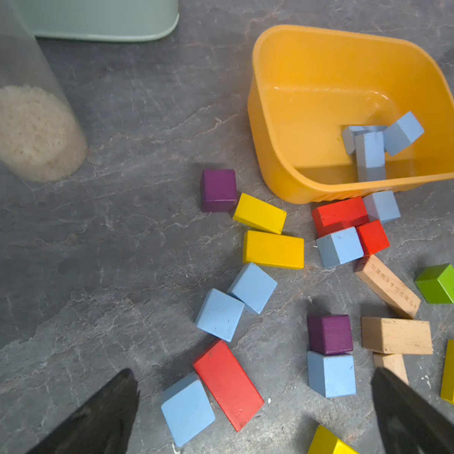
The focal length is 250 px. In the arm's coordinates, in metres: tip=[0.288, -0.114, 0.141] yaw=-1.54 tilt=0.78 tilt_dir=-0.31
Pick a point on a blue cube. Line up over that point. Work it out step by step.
Blue cube: pixel (221, 309)
Where the gripper would land: (210, 336)
Offset right in the image: about 0.009 m
Offset up in the image: about 0.018 m
Image right, in the arm's axes = (cos(yaw), sin(yaw)) = (cos(-1.54), sin(-1.54)) = (0.031, -1.000)
Image up, in the arm's axes = (-sin(yaw), cos(yaw)) = (1.000, 0.031)
Move = offset right * image right + offset up * image up = 0.009 * (0.031, -1.000) + 0.018 * (1.000, 0.031) = (0.018, -0.008) m
Target = tip + move = (0.288, -0.114) + (0.018, -0.008) = (0.306, -0.122) m
Length of the move = sqrt(0.018^2 + (-0.008)^2) = 0.01970 m
Lined up to begin with (within 0.02 m)? 0.01970 < 0.02, so yes
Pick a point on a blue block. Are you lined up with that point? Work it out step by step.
Blue block: pixel (332, 380)
Where the gripper would land: (210, 336)
Offset right in the image: about 0.104 m
Offset up in the image: about -0.037 m
Image right, in the arm's axes = (cos(yaw), sin(yaw)) = (cos(-1.54), sin(-1.54)) = (0.031, -1.000)
Image up, in the arm's axes = (-sin(yaw), cos(yaw)) = (1.000, 0.031)
Move = offset right * image right + offset up * image up = 0.104 * (0.031, -1.000) + (-0.037) * (1.000, 0.031) = (-0.034, -0.105) m
Target = tip + move = (0.288, -0.114) + (-0.034, -0.105) = (0.254, -0.219) m
Length of the move = sqrt((-0.034)^2 + (-0.105)^2) = 0.110 m
Lined up (within 0.02 m)? 0.110 >= 0.02, so no
